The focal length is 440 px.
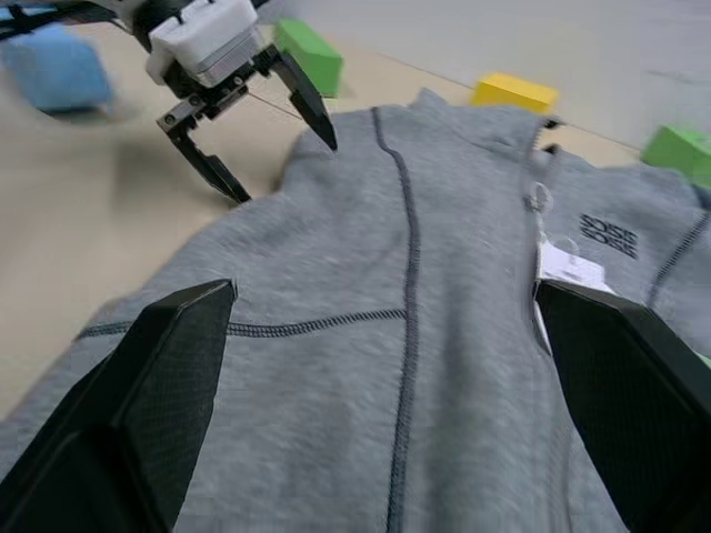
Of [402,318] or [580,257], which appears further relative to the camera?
[580,257]

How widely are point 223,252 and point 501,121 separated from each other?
10.74 inches

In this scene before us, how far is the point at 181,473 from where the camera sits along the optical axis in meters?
0.071

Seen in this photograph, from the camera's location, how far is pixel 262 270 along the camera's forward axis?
22.4cm

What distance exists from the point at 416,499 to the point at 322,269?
0.121 m

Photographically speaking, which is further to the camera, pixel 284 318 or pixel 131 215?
pixel 131 215

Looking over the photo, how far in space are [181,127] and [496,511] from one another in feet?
0.814

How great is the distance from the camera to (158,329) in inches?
2.74

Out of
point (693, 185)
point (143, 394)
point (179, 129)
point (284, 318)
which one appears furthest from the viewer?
point (693, 185)

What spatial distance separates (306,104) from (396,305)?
0.500 ft

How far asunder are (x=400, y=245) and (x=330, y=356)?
0.309 feet

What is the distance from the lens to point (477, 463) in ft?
0.483

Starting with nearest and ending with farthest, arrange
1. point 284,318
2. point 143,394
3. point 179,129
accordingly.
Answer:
point 143,394, point 284,318, point 179,129

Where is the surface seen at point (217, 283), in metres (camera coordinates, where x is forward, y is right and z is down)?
(0.097, -0.030, 0.004)

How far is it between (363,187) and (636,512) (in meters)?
0.243

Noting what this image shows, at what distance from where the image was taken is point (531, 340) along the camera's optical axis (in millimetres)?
211

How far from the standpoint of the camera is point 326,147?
0.321m

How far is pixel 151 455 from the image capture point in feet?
0.202

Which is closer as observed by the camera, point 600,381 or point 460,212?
point 600,381

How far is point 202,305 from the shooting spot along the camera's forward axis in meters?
0.083

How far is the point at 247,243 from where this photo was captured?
0.230 metres

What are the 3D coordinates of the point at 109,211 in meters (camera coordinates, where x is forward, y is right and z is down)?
(0.264, -0.146, -0.033)

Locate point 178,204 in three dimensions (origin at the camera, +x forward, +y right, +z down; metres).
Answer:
(0.280, -0.111, -0.039)
